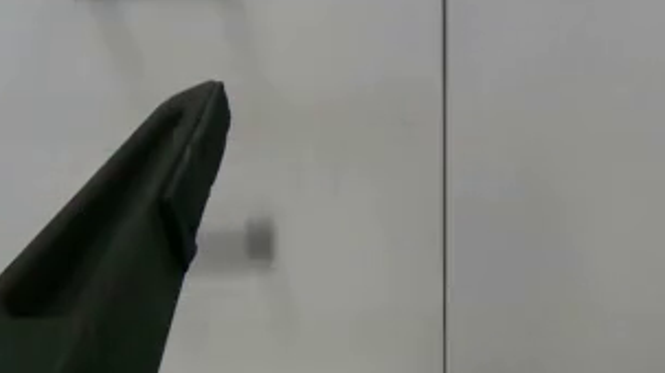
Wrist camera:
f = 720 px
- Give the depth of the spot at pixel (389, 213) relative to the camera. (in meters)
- approximately 0.570 meters
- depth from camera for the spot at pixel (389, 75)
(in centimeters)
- approximately 51.0 centimeters
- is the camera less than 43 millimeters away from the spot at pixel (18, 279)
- no
